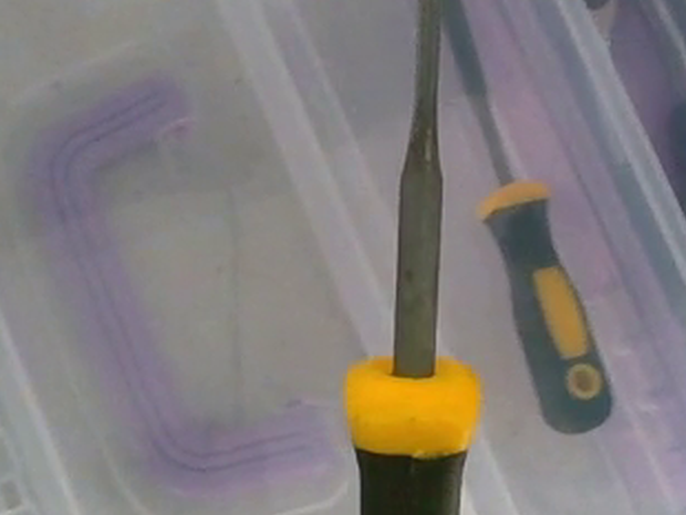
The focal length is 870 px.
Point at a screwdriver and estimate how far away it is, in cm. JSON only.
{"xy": [563, 359], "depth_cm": 20.1}
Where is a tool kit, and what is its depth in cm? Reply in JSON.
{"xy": [105, 16], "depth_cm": 27.8}
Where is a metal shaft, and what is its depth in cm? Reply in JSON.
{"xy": [421, 186], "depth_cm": 7.8}
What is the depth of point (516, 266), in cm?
21.0
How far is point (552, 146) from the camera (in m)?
0.222
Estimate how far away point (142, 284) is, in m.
0.265
